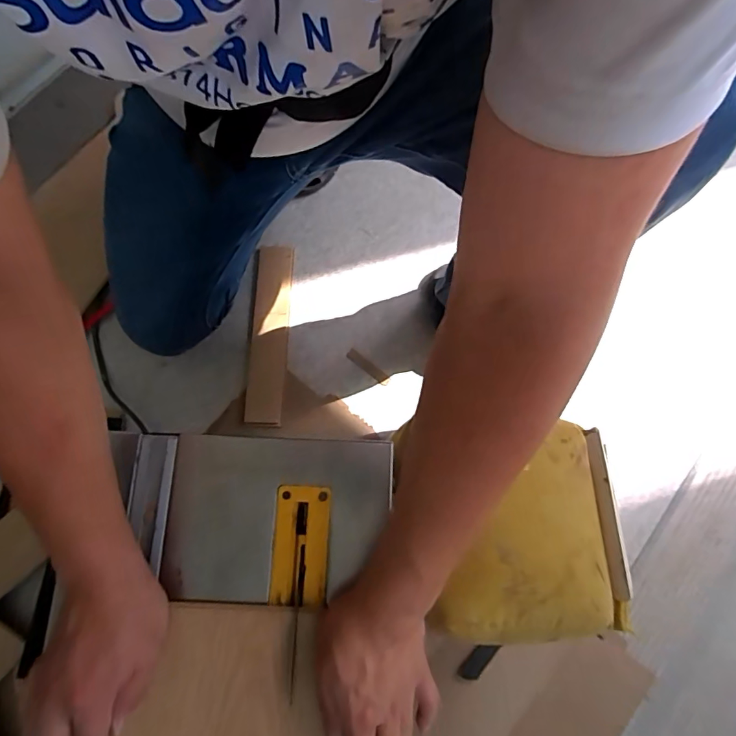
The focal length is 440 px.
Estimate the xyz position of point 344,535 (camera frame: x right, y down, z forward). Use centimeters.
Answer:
(-2.1, 15.2, 40.3)

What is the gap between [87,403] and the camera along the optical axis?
329 mm

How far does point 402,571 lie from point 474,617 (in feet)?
0.520

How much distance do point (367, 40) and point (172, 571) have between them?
425 millimetres

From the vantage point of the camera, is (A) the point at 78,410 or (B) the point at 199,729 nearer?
(A) the point at 78,410

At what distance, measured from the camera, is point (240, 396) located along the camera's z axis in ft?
2.342

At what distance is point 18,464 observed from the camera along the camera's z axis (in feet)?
1.004

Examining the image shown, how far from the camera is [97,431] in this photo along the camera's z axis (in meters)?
0.345

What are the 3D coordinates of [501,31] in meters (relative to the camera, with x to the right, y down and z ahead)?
(0.055, -0.140, 0.184)

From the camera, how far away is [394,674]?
0.336 m

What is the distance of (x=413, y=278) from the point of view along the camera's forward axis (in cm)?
79.1

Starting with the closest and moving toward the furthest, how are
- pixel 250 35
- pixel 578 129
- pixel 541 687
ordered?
pixel 578 129 < pixel 250 35 < pixel 541 687

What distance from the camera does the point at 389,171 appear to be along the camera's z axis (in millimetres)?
813

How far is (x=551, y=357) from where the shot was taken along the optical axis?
0.775 feet

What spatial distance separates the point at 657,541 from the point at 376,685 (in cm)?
56.6

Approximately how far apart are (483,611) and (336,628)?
158 millimetres

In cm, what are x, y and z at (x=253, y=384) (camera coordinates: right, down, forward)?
(-18.5, 2.7, 71.8)

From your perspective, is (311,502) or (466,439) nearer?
(466,439)

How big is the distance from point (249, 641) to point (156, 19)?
43.1 cm

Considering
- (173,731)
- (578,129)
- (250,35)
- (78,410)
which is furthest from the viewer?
(173,731)

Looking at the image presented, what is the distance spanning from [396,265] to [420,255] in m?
0.046

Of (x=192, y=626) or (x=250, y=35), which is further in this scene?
(x=192, y=626)

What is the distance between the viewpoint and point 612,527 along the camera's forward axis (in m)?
0.449
